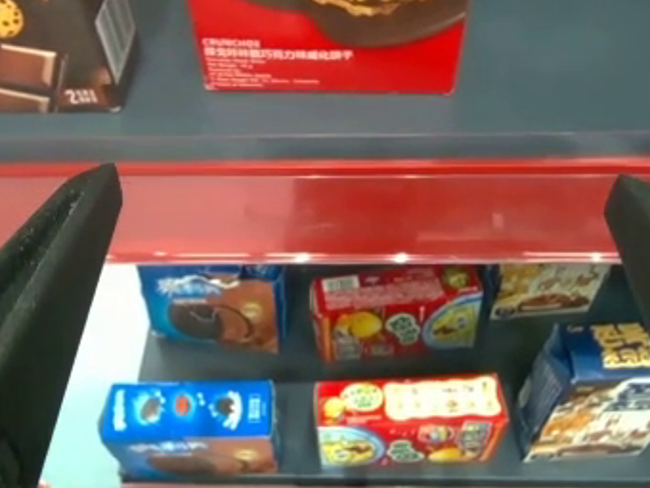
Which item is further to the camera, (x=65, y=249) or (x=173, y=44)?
(x=173, y=44)

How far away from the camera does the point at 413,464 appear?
20.06 inches

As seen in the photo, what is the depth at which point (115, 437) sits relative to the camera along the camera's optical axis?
1.503 ft

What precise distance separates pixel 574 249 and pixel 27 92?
0.665 feet

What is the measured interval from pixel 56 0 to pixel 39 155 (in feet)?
0.183

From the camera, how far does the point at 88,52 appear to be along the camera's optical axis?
0.207 m

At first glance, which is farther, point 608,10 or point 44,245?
point 608,10

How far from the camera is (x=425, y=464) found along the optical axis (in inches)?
20.05

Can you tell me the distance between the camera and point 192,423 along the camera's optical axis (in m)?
0.462

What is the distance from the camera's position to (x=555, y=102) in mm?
221

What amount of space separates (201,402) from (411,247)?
0.990 feet

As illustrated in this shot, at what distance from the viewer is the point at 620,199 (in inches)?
4.81

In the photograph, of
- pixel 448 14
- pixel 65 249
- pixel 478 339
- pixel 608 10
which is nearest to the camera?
pixel 65 249

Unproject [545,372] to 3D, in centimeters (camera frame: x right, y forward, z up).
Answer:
(15.9, 45.4, -9.2)

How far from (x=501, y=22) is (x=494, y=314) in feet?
1.230

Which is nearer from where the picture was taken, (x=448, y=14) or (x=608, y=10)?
(x=448, y=14)

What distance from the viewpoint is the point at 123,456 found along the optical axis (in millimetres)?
481

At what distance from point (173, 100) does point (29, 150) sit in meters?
0.054

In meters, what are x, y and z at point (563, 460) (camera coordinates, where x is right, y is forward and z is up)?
(0.192, 0.511, -0.175)

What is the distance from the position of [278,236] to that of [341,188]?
0.094 ft

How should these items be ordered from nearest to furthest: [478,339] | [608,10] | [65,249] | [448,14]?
1. [65,249]
2. [448,14]
3. [608,10]
4. [478,339]

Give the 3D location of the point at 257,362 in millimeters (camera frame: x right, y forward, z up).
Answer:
(-62, 566, -107)

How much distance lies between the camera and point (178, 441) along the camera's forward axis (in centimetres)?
46.0
